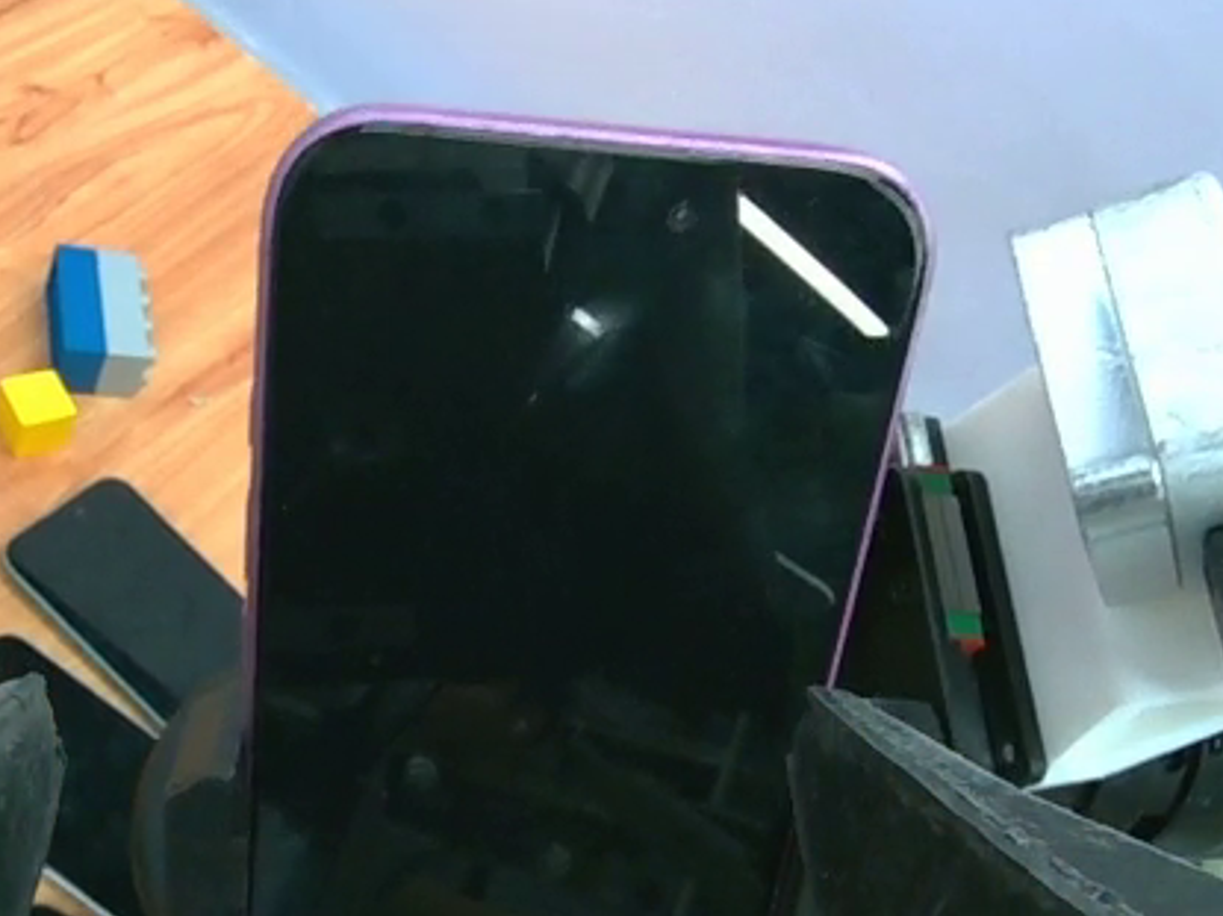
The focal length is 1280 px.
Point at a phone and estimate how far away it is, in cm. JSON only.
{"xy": [590, 313], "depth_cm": 13.3}
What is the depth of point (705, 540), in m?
0.141
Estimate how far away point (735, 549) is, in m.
0.141
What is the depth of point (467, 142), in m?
0.127
